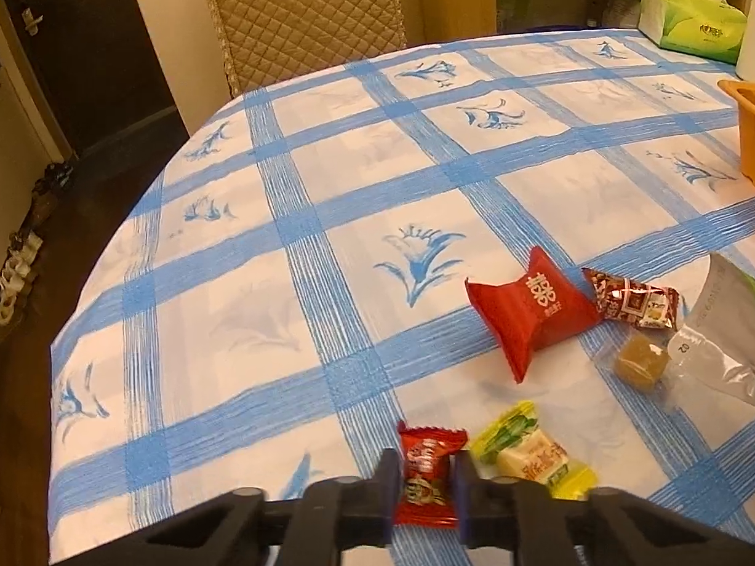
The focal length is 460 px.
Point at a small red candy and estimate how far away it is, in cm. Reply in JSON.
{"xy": [427, 482], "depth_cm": 14.6}
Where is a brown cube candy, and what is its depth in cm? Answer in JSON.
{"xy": [643, 362], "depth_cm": 18.5}
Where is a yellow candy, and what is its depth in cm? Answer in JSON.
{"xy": [530, 450], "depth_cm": 16.9}
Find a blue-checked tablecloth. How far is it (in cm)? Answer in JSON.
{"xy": [378, 217], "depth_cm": 26.8}
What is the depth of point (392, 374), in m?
0.206
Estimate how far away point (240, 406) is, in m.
0.203
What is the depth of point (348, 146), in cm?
32.0
